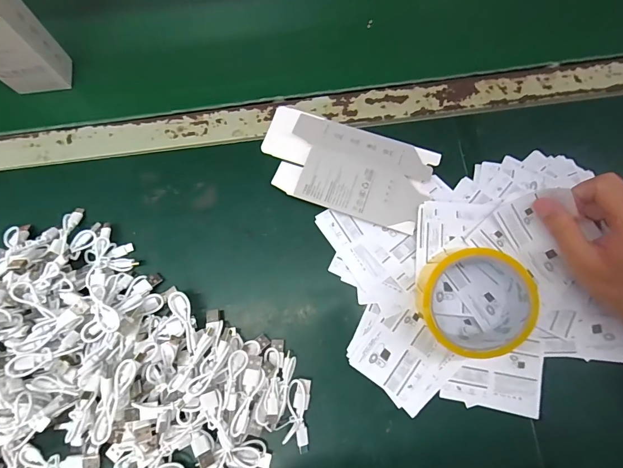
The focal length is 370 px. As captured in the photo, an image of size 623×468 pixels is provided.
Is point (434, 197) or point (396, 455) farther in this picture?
point (434, 197)

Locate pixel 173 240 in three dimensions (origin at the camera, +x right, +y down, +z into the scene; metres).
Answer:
(-0.143, 0.006, 0.386)

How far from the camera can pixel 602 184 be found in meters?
0.300

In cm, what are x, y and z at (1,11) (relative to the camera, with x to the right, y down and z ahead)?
(-28.8, -20.7, 34.9)

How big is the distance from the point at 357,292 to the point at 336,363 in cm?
7.1

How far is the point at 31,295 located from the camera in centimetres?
34.2

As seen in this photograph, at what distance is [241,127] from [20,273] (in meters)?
0.256

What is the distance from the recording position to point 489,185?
38.3 cm

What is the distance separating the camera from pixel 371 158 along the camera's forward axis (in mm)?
389

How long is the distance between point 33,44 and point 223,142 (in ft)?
0.701

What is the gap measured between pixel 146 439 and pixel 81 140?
0.319 meters

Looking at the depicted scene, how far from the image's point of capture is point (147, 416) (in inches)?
12.25

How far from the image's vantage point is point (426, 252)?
0.361m

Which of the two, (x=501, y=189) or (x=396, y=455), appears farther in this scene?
(x=501, y=189)

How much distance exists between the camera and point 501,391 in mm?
341

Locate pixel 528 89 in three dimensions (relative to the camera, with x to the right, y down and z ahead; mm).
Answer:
(245, -163, 410)

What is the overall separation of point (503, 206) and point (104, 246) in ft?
1.288

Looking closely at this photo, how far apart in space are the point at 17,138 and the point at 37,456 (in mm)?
327

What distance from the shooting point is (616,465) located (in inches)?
12.74

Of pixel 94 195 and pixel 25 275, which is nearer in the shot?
pixel 25 275

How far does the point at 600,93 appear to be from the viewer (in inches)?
15.95
